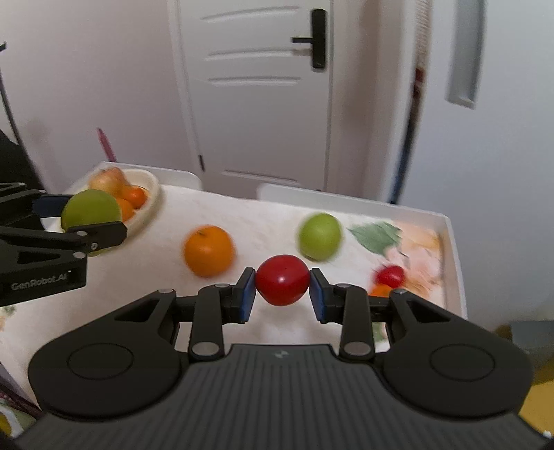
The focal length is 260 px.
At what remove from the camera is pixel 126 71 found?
2.813 ft

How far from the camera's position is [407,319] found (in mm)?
68

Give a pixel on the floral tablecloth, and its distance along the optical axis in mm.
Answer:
(263,225), 352 mm

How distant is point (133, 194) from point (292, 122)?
0.96 metres

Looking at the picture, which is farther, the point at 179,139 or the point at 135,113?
the point at 179,139

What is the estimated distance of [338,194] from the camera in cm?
136.9

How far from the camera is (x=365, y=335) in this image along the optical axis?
0.06 metres

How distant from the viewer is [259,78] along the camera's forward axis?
3.559 feet

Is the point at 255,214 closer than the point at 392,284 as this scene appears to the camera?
No

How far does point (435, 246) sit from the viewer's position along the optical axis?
29.2 cm

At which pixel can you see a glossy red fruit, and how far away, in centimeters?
(282, 280), 12.7 centimeters

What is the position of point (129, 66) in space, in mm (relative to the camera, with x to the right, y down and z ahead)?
(-668, -661, 862)

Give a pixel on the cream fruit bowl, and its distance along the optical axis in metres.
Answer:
(149,204), 0.348 metres

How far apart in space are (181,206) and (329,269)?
245mm

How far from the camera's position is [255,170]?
1.44 meters

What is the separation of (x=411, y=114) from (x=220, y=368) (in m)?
0.37

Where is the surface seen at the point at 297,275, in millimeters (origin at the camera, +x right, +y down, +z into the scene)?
(9, 31, 129)

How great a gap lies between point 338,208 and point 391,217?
7.5 centimetres

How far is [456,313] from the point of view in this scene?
0.20m
